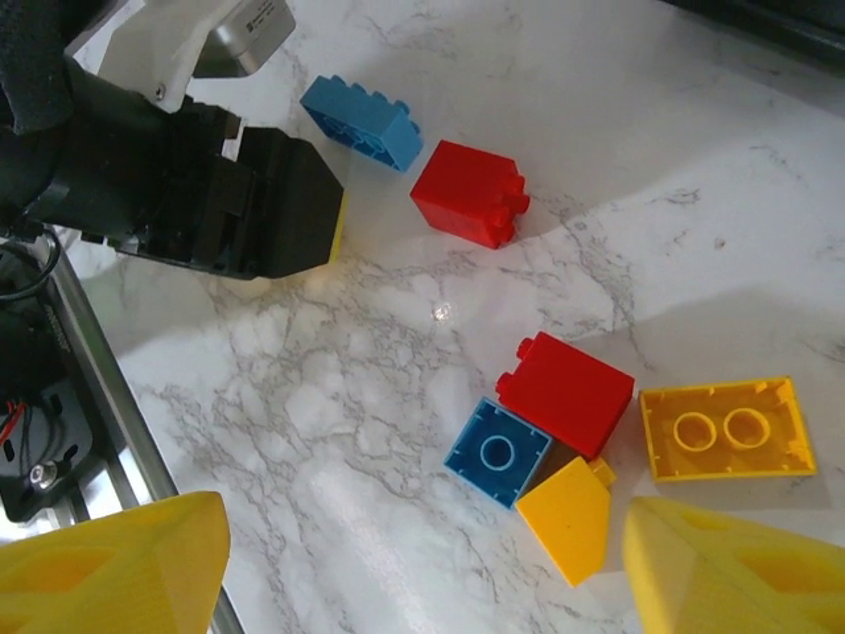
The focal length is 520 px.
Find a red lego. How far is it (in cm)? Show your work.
Position in the image: (469, 196)
Edge pixels: (420, 175), (524, 212)
Apparent size = sqrt((524 - 420)**2 + (212 - 175)**2) = 110 px
Actual size ~ 5.2 cm
Distance = focal length * actual size / apparent size = 520 * 5.2 / 110 = 24.6 cm
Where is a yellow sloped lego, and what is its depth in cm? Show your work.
Position in the image: (569, 519)
Edge pixels: (542, 546), (610, 498)
Apparent size = sqrt((610 - 542)**2 + (546 - 498)**2) = 83 px
Actual size ~ 2.8 cm
Distance = focal length * actual size / apparent size = 520 * 2.8 / 83 = 17.5 cm
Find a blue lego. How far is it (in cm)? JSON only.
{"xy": [498, 452], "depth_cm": 20.0}
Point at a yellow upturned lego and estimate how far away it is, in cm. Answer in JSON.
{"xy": [726, 425], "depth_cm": 17.4}
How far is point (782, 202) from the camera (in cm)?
21.1
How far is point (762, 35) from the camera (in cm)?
21.1
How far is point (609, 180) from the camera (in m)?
0.240
